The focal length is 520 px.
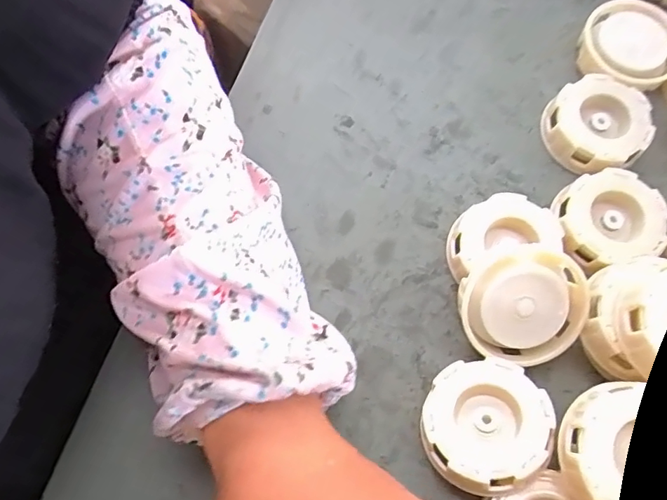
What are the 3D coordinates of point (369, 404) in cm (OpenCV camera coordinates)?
(1.9, 8.2, 27.1)

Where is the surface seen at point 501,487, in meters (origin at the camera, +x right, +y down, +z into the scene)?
(0.078, 0.110, 0.234)

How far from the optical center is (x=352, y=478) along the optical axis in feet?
0.629

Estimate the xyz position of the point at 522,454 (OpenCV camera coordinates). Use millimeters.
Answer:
(86, 93, 230)

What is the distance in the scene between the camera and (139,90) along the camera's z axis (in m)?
0.229

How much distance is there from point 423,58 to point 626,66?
13.0cm

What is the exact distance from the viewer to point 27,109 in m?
0.206

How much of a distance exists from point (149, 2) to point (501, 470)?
0.875ft

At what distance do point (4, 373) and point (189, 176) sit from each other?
10.3cm

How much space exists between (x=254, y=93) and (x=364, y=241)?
0.118 metres

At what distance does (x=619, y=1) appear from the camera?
344mm

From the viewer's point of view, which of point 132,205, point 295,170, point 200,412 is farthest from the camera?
point 295,170

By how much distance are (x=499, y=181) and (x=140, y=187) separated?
20.5 centimetres

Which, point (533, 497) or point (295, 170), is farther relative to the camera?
point (295, 170)

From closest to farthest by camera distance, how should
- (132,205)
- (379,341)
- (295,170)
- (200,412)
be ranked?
(200,412)
(132,205)
(379,341)
(295,170)

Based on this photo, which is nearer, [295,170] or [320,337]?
[320,337]

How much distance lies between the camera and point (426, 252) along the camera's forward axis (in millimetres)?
298

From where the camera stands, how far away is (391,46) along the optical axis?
34.8cm

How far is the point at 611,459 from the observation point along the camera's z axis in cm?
20.7

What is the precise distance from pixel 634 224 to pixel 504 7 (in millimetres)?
174

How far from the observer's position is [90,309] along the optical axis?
260mm

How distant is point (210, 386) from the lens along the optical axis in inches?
7.40
